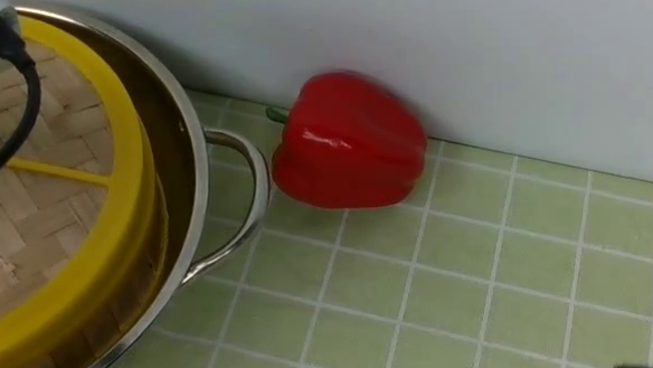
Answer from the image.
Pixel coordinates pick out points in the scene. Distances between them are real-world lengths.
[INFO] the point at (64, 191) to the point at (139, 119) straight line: 61 millimetres
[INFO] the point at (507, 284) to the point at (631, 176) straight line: 117 millimetres
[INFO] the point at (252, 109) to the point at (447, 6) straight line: 171 millimetres
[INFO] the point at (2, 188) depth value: 518 millimetres
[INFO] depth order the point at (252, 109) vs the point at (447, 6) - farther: the point at (252, 109)
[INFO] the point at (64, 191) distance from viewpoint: 522 millimetres
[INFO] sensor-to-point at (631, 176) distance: 643 millimetres
